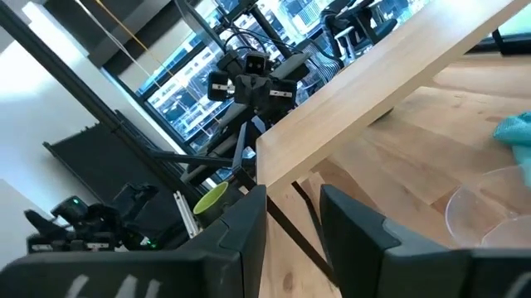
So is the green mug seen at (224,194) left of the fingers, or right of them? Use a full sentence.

The green mug seen at (224,194) is positioned to the gripper's left.

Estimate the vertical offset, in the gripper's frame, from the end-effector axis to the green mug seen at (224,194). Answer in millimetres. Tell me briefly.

It's 193 millimetres down.

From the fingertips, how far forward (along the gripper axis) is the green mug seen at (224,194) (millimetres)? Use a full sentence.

The fingertips would draw even with the green mug seen at (224,194) after a forward move of 331 millimetres.

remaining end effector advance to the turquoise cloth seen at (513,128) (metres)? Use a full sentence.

Ignoring sideways offset, the turquoise cloth seen at (513,128) is ahead of the fingertips along the tool axis by 0.170 metres.

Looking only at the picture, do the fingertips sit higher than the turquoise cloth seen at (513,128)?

No.

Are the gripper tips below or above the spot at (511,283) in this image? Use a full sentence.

In the image, the gripper tips are above the spot at (511,283).

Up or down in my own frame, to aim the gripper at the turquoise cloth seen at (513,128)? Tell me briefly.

It's down in the gripper's frame.

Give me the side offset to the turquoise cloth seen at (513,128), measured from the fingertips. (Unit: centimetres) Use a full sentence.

Centering the tool tip on the turquoise cloth seen at (513,128) calls for a sideways translation of 23.9 centimetres to the right.

